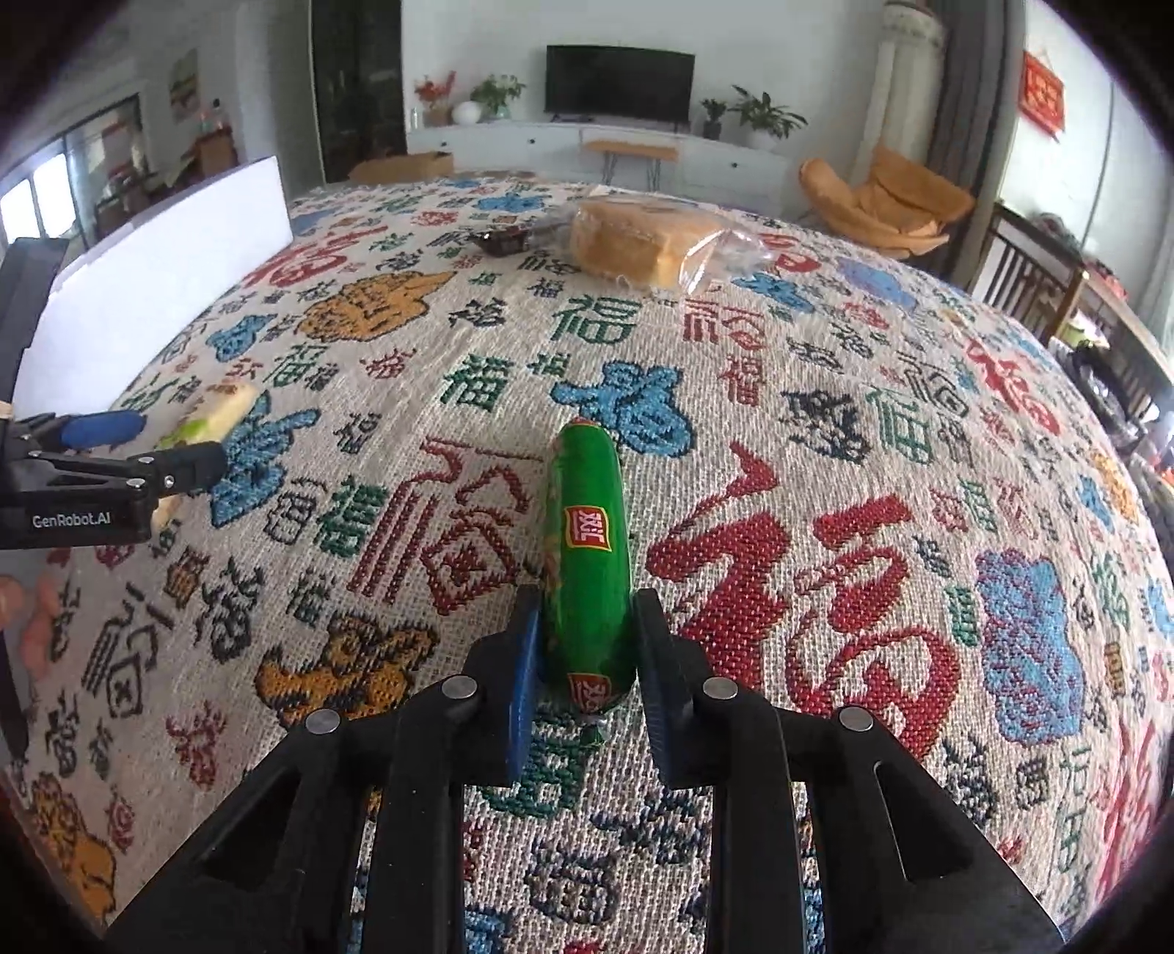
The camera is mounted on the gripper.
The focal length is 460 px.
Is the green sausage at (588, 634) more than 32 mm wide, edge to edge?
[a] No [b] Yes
[a]
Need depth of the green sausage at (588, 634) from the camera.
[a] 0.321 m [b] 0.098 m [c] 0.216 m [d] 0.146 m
[b]
